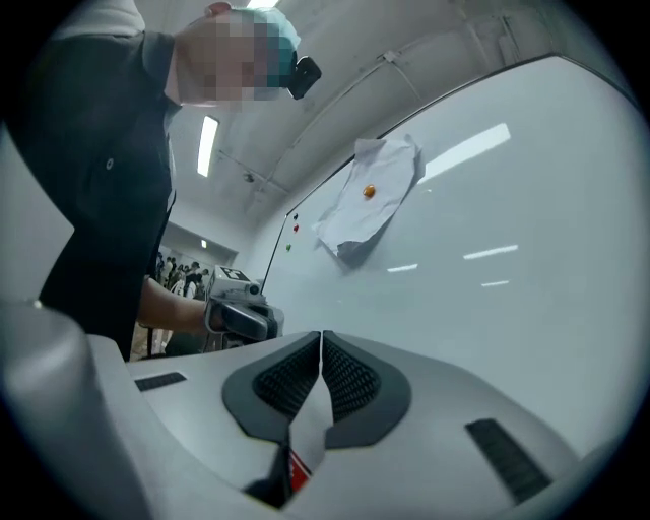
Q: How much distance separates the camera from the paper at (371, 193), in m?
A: 0.314 m
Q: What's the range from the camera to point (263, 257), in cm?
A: 211.0 cm
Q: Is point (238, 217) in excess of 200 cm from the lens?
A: Yes
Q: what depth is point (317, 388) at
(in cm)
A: 21.1 cm
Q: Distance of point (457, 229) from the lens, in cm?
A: 15.7 cm
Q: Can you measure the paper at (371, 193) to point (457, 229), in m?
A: 0.200 m
